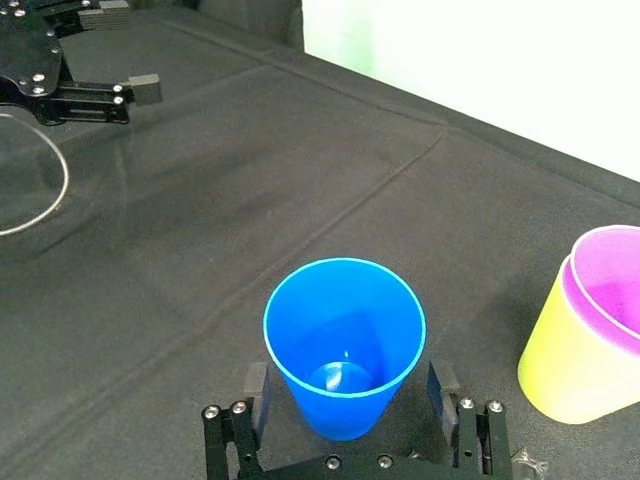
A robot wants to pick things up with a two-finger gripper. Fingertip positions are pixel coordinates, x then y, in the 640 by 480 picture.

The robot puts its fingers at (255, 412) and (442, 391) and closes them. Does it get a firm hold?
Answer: Yes

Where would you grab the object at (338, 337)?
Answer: [[247, 348], [438, 359]]

